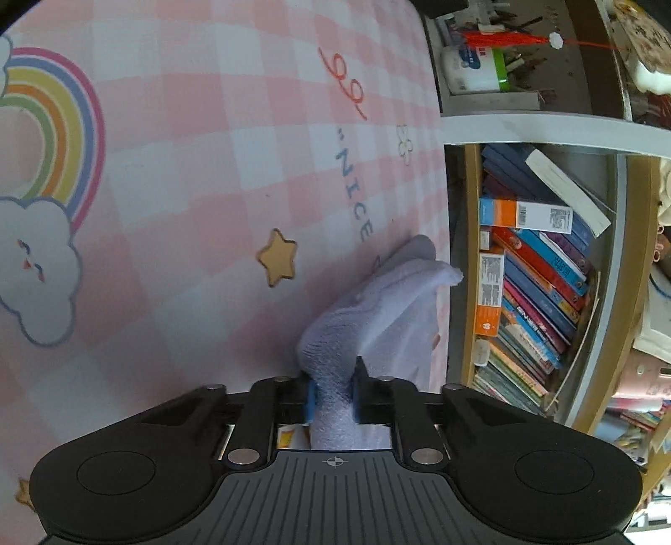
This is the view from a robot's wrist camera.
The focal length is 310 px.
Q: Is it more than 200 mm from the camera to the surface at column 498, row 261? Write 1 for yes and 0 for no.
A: 1
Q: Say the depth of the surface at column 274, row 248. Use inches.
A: about 5.4 in
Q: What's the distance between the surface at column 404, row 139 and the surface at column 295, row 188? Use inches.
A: about 6.4 in
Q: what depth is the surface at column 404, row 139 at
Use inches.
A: about 10.1 in
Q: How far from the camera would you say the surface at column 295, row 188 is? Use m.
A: about 0.144 m
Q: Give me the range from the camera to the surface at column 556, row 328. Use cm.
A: about 45.3 cm
